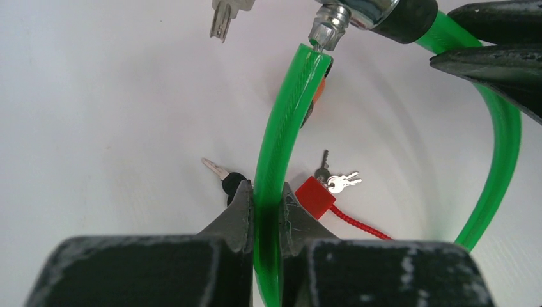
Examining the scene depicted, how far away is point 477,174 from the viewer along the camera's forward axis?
256 mm

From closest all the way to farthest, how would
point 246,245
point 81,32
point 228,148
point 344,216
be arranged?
point 246,245, point 344,216, point 228,148, point 81,32

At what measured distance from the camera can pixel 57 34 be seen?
31.0cm

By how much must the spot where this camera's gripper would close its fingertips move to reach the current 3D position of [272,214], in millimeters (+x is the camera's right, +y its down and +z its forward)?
(2, 6, -42)

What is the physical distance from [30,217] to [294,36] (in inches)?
12.59

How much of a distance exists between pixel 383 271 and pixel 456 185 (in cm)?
27.4

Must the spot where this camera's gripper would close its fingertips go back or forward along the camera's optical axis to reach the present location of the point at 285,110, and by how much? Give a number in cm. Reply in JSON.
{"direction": "back", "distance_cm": 5.2}

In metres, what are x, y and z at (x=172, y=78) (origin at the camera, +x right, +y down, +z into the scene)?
(-0.106, -0.081, 0.291)

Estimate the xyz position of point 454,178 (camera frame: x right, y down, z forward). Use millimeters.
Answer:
(170, 22, 256)

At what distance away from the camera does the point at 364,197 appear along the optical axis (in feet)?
0.83

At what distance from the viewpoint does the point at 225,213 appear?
98 mm

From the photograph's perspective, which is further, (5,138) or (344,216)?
(5,138)

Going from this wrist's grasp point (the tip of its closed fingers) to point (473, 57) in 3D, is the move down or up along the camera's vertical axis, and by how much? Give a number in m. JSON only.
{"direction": "up", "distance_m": 0.052}

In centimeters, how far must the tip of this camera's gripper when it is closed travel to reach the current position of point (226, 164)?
12.4

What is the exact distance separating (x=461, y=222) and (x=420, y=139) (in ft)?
0.27

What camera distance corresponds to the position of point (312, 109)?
27.5 centimetres

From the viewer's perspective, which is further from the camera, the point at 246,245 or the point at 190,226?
the point at 190,226

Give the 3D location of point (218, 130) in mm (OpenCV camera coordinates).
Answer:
(-55, -24, 275)

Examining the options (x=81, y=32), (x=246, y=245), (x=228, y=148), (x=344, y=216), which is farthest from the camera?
(x=81, y=32)

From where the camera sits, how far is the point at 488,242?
0.790 ft

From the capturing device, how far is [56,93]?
29.1 cm

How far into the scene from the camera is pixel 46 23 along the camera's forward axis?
31.4cm

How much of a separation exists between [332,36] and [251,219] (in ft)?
0.22

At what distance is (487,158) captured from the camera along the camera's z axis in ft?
0.85

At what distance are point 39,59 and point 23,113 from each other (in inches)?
2.56

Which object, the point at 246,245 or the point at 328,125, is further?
the point at 328,125

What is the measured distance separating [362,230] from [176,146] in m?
0.19
